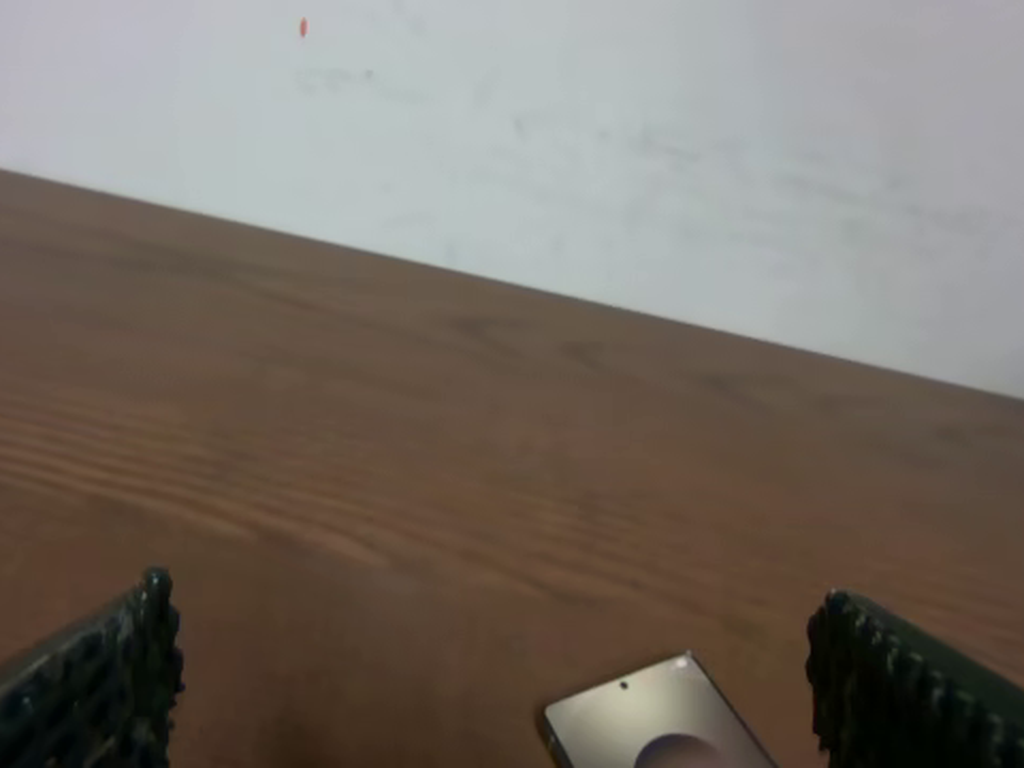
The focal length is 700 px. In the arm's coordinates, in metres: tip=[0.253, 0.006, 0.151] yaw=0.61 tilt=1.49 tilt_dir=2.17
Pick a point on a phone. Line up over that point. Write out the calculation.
Phone: pixel (653, 717)
Spot straight below the gripper: below the image
Offset right in the image ≈ 0.090 m
Offset up in the image ≈ 0.099 m
Image right, in the arm's axes = (cos(yaw), sin(yaw)) = (cos(0.61), sin(0.61)) = (0.820, 0.573)
Image up, in the arm's axes = (-sin(yaw), cos(yaw)) = (-0.573, 0.820)
Move = offset right · image right + offset up · image up = 0.090 · (0.820, 0.573) + 0.099 · (-0.573, 0.820) = (0.017, 0.133) m
Target = tip + move = (0.253, 0.006) + (0.017, 0.133) = (0.270, 0.139) m
Length of the move = √(0.017² + 0.133²) = 0.134 m
Already lined up (within 0.02 m)? 0.134 ≥ 0.02, so no
